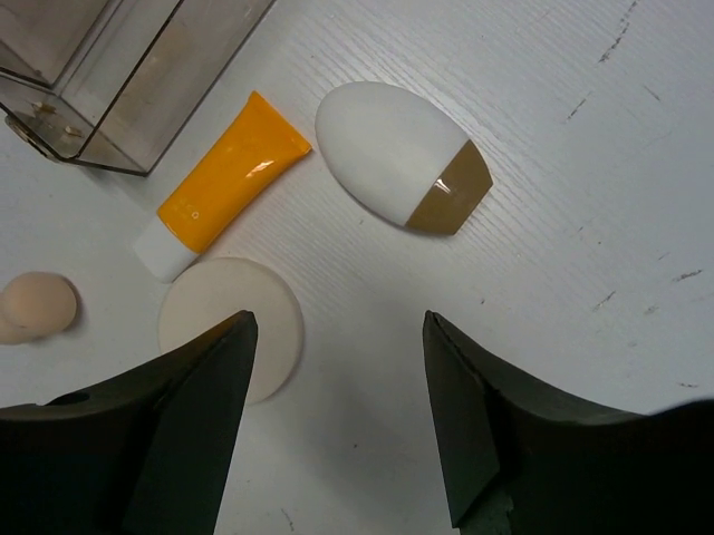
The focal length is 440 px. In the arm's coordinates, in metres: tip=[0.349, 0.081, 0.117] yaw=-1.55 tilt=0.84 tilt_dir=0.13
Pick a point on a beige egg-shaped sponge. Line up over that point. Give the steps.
Beige egg-shaped sponge: at (38, 303)
Going straight down, the gripper lands at: (368, 293)
Error right in the image ~ -0.188 m
Error up in the image ~ -0.008 m
Image right, in the arm's axes = (cos(yaw), sin(yaw)) = (cos(-1.55), sin(-1.55)) = (0.021, -1.000)
Image up, in the arm's axes = (-sin(yaw), cos(yaw)) = (1.000, 0.021)
Move = error right * image right + error up * image up = -0.188 * (0.021, -1.000) + (-0.008) * (1.000, 0.021) = (-0.012, 0.188) m
Goal = tip + move = (0.349, 0.081) + (-0.012, 0.188) = (0.337, 0.269) m
Distance to move = sqrt((-0.012)**2 + 0.188**2) = 0.188 m
Lined up to begin with (within 0.02 m)? 0.188 >= 0.02, so no
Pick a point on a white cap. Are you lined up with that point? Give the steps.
White cap: at (160, 250)
Going straight down, the gripper lands at: (368, 293)
Error right in the image ~ -0.119 m
Error up in the image ~ 0.023 m
Image right, in the arm's axes = (cos(yaw), sin(yaw)) = (cos(-1.55), sin(-1.55)) = (0.021, -1.000)
Image up, in the arm's axes = (-sin(yaw), cos(yaw)) = (1.000, 0.021)
Move = error right * image right + error up * image up = -0.119 * (0.021, -1.000) + 0.023 * (1.000, 0.021) = (0.021, 0.119) m
Goal = tip + move = (0.349, 0.081) + (0.021, 0.119) = (0.370, 0.200) m
Distance to move = sqrt(0.021**2 + 0.119**2) = 0.121 m
Lined up (within 0.02 m)? 0.121 >= 0.02, so no
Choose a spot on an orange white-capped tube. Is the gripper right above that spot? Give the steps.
Orange white-capped tube: at (261, 145)
Going straight down, the gripper lands at: (368, 293)
Error right in the image ~ -0.058 m
Error up in the image ~ 0.081 m
Image right, in the arm's axes = (cos(yaw), sin(yaw)) = (cos(-1.55), sin(-1.55)) = (0.021, -1.000)
Image up, in the arm's axes = (-sin(yaw), cos(yaw)) = (1.000, 0.021)
Move = error right * image right + error up * image up = -0.058 * (0.021, -1.000) + 0.081 * (1.000, 0.021) = (0.080, 0.060) m
Goal = tip + move = (0.349, 0.081) + (0.080, 0.060) = (0.429, 0.141) m
Distance to move = sqrt(0.080**2 + 0.060**2) = 0.100 m
Lined up (within 0.02 m)? 0.100 >= 0.02, so no
